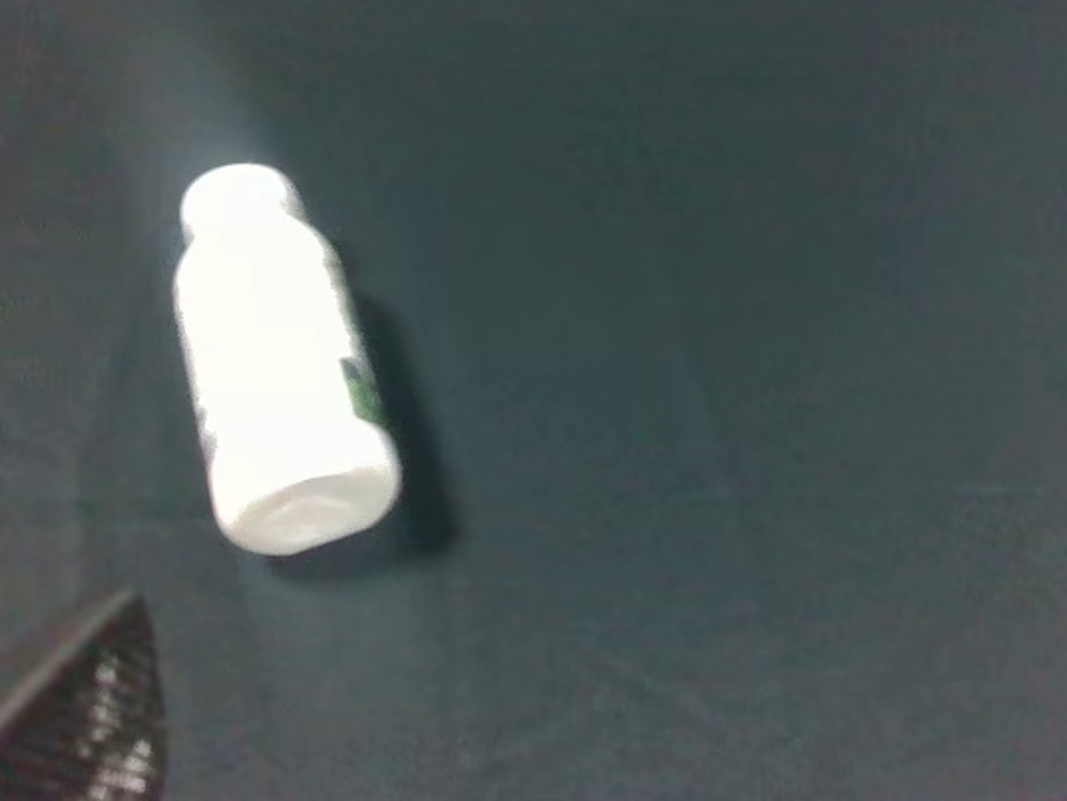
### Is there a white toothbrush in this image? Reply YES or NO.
NO

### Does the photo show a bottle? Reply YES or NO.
YES

